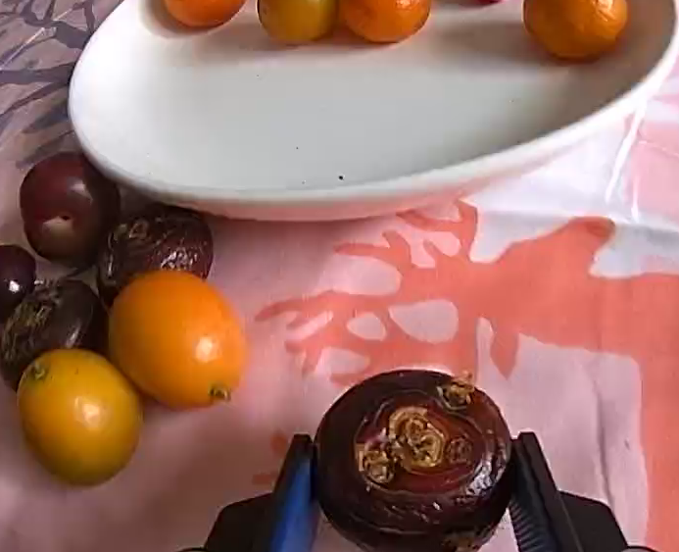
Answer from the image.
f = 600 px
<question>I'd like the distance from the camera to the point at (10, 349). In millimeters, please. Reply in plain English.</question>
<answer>The range from the camera to the point at (10, 349) is 166 millimeters.</answer>
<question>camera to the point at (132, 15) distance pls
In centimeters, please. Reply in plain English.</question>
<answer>Looking through the camera, the point at (132, 15) is about 27.1 centimeters away.</answer>
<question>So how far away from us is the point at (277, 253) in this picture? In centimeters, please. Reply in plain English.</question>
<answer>Seen from the camera, the point at (277, 253) lies at a depth of 19.2 centimeters.</answer>
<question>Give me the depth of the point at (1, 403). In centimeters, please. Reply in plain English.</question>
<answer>The distance from the camera to the point at (1, 403) is 18.1 centimeters.</answer>
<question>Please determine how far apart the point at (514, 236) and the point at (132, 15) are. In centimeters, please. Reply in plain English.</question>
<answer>The estimated distance from the point at (132, 15) to the point at (514, 236) is 22.0 centimeters.</answer>
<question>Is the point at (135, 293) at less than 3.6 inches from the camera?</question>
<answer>No.</answer>
